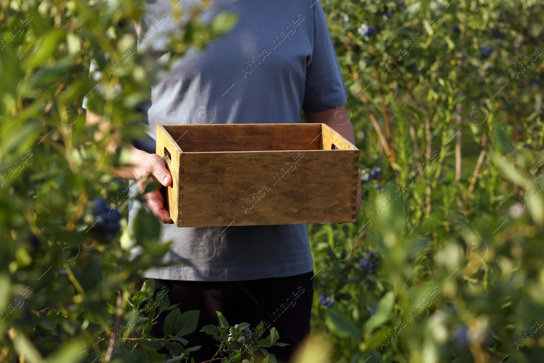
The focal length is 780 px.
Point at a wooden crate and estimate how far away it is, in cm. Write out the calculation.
Pixel: (258, 174)
Endpoints: (170, 171), (357, 177)
Apparent size = sqrt((357 - 170)^2 + (177 - 171)^2) = 187 px
Real size: about 35.0 cm
Depth = focal length * real size / apparent size = 780 * 35.0 / 187 = 146.0 cm
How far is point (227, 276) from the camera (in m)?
1.608
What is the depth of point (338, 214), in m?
1.494
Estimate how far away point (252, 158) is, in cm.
143.2
